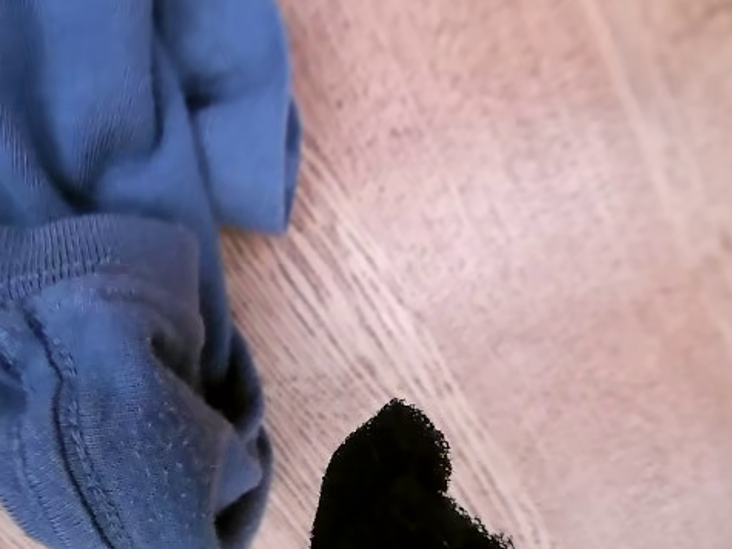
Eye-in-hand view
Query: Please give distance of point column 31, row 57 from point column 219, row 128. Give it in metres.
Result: 0.039 m
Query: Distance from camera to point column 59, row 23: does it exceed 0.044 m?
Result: yes
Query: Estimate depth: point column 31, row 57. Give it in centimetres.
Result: 9.8 cm
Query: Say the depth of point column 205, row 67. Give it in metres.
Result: 0.114 m
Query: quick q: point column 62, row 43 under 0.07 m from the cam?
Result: no
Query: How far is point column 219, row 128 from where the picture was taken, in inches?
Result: 4.7 in
